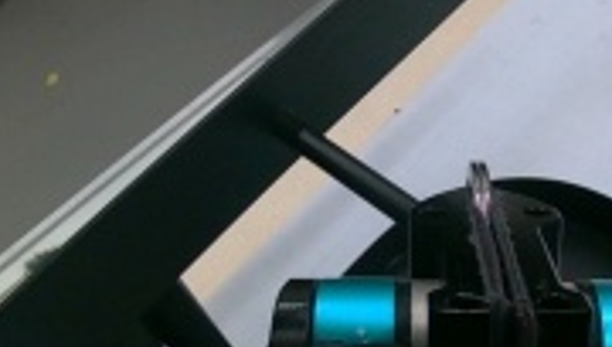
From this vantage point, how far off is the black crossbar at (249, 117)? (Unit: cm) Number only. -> 12.7
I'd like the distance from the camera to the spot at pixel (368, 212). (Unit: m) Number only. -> 0.328
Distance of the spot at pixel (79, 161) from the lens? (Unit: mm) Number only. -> 1218
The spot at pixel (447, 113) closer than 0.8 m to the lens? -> yes
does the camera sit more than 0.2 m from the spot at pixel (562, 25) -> yes
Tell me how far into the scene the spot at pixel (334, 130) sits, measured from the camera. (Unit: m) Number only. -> 0.356
